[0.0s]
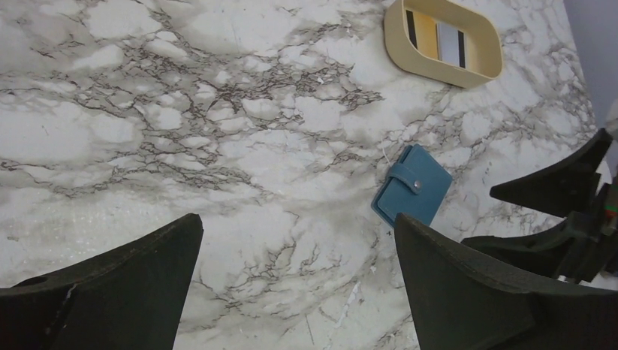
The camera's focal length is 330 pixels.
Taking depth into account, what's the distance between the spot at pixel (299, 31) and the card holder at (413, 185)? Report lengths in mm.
Approximately 221 millimetres.

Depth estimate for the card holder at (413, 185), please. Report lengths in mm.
Close to 380 millimetres.

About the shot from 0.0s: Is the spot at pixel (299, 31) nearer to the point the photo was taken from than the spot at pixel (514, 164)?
Yes

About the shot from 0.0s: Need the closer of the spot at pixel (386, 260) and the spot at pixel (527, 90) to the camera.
The spot at pixel (386, 260) sits closer.

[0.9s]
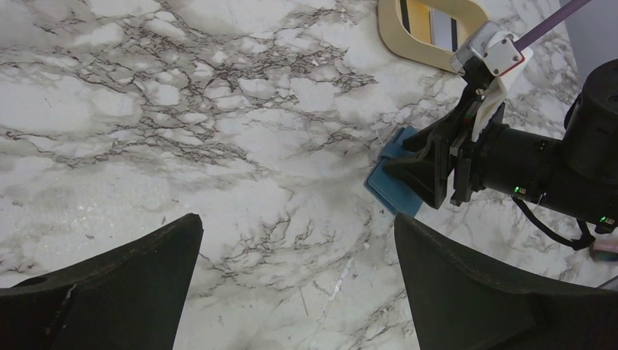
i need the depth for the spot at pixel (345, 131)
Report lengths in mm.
I'd say 388 millimetres.

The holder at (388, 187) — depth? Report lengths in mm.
382 millimetres, roughly.

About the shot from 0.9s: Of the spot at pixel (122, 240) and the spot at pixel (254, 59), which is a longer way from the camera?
The spot at pixel (254, 59) is farther.

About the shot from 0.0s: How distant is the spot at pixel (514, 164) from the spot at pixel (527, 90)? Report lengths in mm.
154 millimetres

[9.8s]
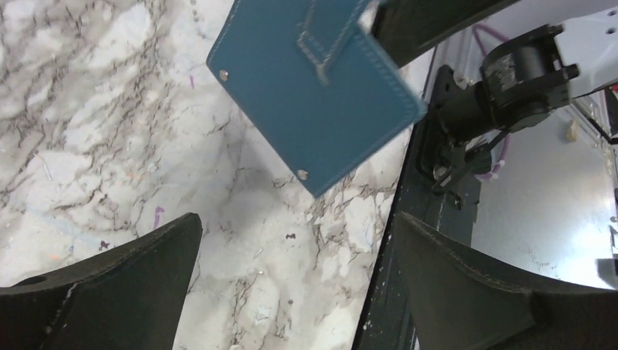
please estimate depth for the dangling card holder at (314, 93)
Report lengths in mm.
Maybe 150 millimetres.

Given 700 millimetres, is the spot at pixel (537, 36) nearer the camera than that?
Yes

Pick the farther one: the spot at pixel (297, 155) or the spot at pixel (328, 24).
Probably the spot at pixel (297, 155).

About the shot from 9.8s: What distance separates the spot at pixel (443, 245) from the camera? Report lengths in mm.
Around 100 millimetres.

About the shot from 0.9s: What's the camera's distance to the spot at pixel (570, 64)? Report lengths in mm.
Close to 670 millimetres.

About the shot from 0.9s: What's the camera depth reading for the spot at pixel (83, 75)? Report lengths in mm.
The spot at pixel (83, 75) sits about 280 millimetres away.

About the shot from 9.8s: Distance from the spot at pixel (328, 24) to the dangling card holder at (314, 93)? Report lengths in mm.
~31 millimetres

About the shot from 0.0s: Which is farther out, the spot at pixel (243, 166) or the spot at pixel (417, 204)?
The spot at pixel (417, 204).

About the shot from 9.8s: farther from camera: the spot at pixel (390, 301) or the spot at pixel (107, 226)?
Looks like the spot at pixel (390, 301).

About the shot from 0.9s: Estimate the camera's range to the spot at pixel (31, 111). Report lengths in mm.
It's about 259 millimetres away.

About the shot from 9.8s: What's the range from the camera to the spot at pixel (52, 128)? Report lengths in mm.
Approximately 216 millimetres.

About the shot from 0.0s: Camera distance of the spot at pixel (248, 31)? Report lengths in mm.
I'd estimate 348 millimetres.

